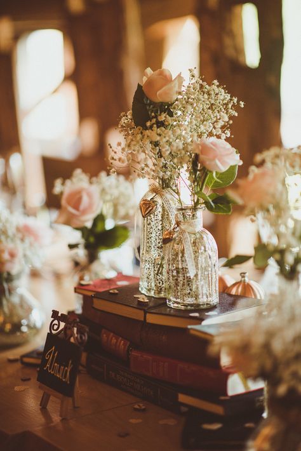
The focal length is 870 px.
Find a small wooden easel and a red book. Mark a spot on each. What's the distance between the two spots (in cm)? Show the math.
Small wooden easel: pixel (75, 338), depth ≈ 105.4 cm
Red book: pixel (190, 375), depth ≈ 99.2 cm
Gap across the image ≈ 14.1 cm
Depth gap = 105.4 − 99.2 = 6.2 cm
Straight-line distance = √(gap across the image² + depth gap²) = √(14.1² + 6.2²) = 15.4 cm
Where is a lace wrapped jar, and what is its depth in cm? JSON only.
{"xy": [153, 239], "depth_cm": 111.8}
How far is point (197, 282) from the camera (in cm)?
104.0
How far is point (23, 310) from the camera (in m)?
1.372
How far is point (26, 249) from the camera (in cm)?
141.6
